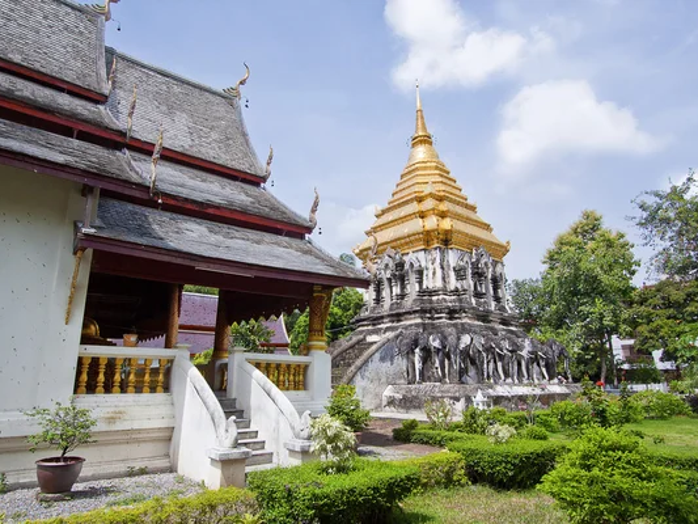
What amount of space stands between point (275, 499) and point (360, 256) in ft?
63.7

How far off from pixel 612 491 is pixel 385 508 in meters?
2.09

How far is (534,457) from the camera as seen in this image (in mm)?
6799

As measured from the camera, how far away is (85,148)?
23.8ft

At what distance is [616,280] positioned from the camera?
26830 millimetres

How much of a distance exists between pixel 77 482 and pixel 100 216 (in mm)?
3444

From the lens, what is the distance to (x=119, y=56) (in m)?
11.4

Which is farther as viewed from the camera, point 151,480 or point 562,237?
point 562,237

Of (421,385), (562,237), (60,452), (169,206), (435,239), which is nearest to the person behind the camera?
(60,452)

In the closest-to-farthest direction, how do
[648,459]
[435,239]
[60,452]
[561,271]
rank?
[648,459] → [60,452] → [435,239] → [561,271]

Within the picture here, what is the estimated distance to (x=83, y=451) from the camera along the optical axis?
236 inches

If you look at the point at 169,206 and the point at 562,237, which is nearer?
the point at 169,206

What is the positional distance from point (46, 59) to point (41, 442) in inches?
270

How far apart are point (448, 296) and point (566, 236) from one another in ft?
71.2

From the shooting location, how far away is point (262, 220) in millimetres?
9269

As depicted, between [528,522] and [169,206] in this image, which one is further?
[169,206]

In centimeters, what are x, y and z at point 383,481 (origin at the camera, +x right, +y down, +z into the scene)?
(33, 211, 470)

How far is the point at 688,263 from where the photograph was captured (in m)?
26.5

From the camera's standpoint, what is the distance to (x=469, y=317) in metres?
18.8

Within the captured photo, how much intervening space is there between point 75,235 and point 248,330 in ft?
60.5

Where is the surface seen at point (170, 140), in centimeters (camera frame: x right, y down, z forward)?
(-378, -257, 1023)

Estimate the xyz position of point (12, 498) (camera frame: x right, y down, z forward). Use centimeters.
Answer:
(-356, 250, 506)

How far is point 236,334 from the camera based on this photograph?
78.9 feet
